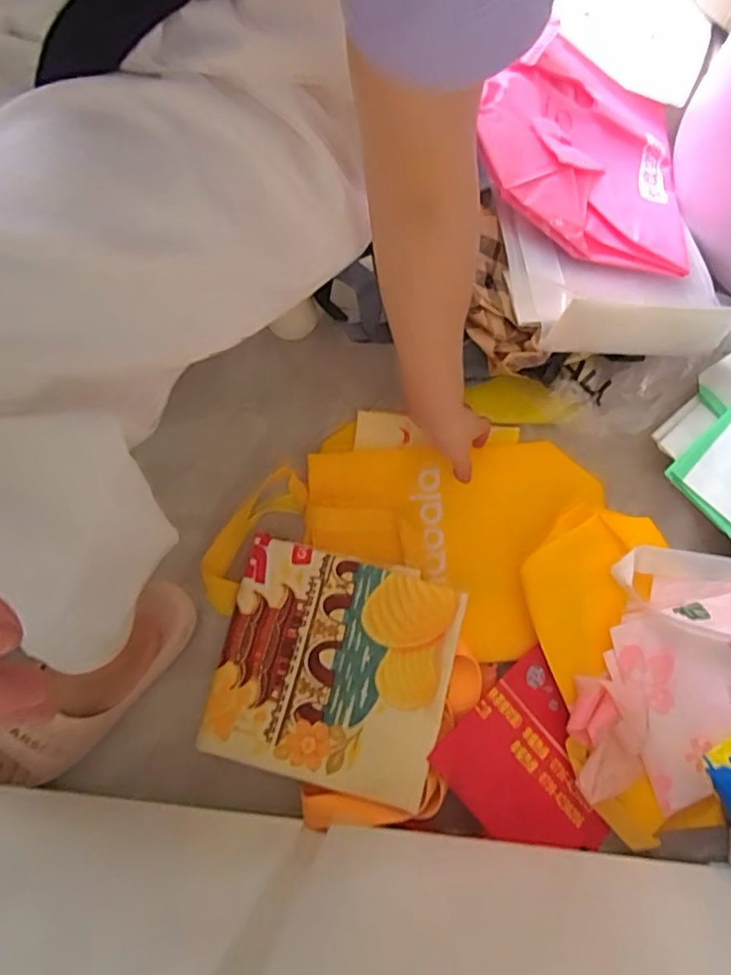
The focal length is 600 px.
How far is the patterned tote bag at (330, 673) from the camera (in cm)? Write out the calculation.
Opposite edges: (224, 640), (445, 702)
Actual span ≈ 22.3 cm
Span in pixels = √((445 - 224)² + (702 - 640)²) = 230 px
Depth = focal length × actual span / span in pixels = 600 × 22.3 / 230 = 58.2 cm
